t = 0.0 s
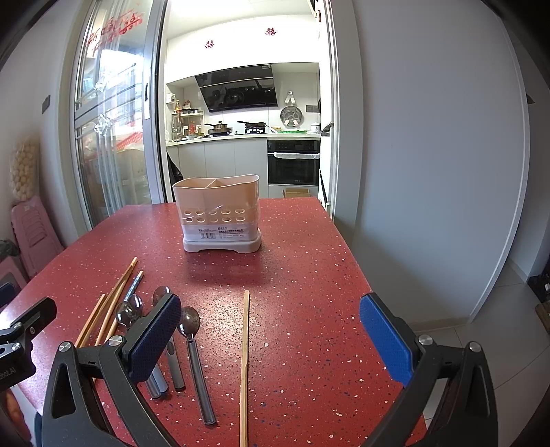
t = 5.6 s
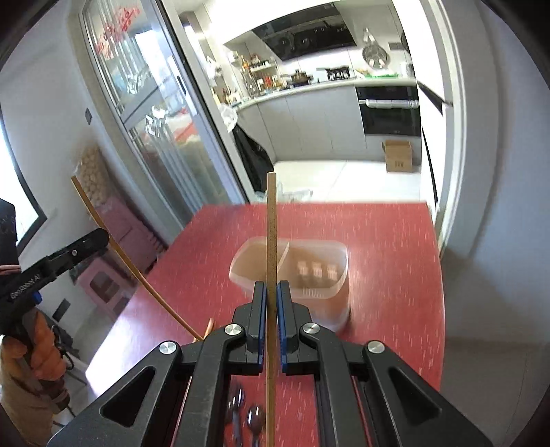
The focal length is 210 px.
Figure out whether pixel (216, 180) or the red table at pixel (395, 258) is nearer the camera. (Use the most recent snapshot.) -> The red table at pixel (395, 258)
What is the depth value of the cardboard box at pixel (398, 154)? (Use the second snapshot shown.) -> 136.2 cm
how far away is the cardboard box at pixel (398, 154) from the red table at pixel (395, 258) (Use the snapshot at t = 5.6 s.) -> 144.4 cm
